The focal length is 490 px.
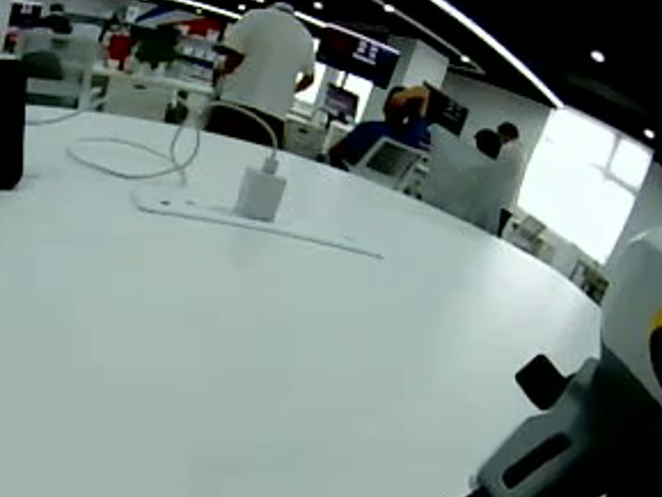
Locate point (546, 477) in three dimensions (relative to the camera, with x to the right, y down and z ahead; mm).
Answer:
(78, 69, 142)

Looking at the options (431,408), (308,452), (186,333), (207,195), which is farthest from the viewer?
(207,195)

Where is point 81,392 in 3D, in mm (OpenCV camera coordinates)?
(-108, 60, 185)

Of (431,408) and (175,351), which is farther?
(431,408)

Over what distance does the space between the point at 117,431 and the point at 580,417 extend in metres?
0.182

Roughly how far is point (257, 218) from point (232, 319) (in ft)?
0.773

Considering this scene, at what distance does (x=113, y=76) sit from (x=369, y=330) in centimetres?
318.0

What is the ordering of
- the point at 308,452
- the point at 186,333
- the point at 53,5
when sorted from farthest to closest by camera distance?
the point at 53,5 > the point at 186,333 > the point at 308,452

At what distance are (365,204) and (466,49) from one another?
229.18 inches

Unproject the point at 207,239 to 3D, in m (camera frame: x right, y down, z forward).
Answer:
(-0.105, -0.009, 0.413)

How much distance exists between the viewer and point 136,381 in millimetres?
207

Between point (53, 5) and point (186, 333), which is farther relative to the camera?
point (53, 5)

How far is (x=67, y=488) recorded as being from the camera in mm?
137

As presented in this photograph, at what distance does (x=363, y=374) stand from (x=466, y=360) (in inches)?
5.79

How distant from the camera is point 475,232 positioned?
128.4cm

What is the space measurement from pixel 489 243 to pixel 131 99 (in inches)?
105.95

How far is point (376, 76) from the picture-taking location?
3880 millimetres

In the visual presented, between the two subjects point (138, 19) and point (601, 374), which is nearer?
point (601, 374)

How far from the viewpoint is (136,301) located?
27.3 centimetres

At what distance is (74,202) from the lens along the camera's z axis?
0.384 m

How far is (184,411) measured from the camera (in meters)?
0.203

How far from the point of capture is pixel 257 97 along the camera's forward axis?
2.912 metres

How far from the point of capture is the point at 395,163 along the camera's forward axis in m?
3.188
